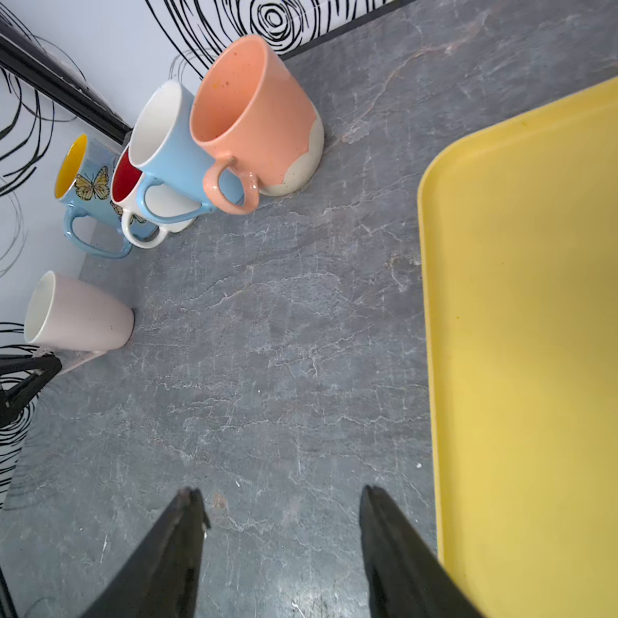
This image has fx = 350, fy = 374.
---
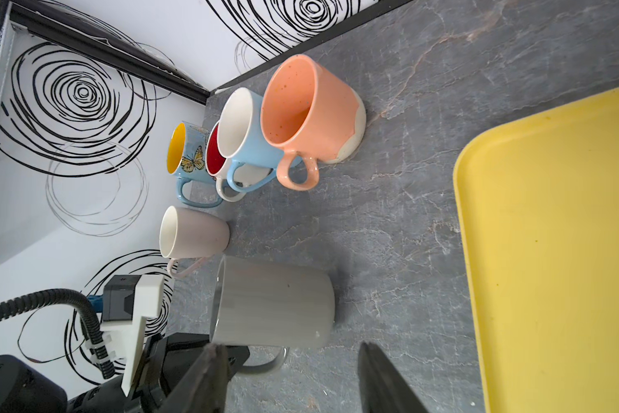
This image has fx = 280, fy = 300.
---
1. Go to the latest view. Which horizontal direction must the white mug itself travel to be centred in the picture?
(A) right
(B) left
(A) right
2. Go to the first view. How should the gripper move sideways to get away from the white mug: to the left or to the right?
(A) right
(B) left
(A) right
